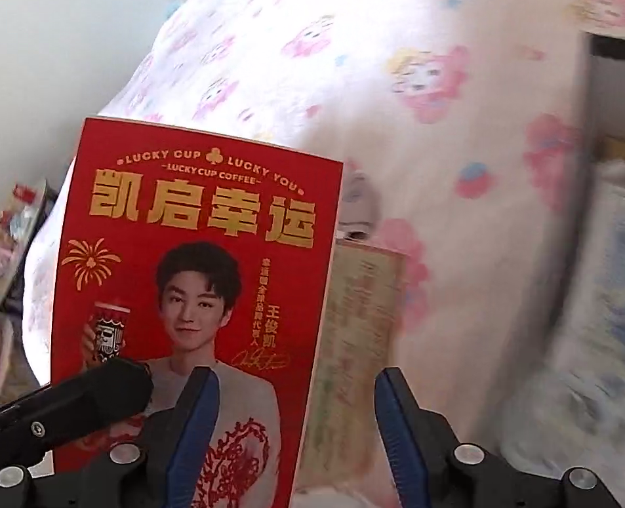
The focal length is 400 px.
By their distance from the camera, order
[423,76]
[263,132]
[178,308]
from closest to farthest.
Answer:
[178,308], [423,76], [263,132]

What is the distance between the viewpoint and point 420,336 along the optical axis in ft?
0.830

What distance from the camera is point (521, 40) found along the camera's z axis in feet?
0.977

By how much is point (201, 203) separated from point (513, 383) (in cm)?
19.3

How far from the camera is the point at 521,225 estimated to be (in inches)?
9.57

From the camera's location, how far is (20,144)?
1625 mm

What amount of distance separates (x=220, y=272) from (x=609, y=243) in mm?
203

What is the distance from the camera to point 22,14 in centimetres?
139.7

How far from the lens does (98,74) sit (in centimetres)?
179.1

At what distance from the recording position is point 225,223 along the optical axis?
4.58 inches

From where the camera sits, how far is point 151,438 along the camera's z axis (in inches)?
2.97

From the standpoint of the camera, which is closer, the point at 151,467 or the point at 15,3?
the point at 151,467

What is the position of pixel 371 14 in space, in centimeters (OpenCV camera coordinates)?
(7.1, -28.3, 41.2)

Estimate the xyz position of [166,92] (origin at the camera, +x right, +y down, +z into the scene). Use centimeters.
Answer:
(-26.9, -30.3, 67.6)

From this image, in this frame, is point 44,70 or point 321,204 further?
point 44,70

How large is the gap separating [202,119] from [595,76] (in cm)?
48.8

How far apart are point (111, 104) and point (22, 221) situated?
0.758 metres
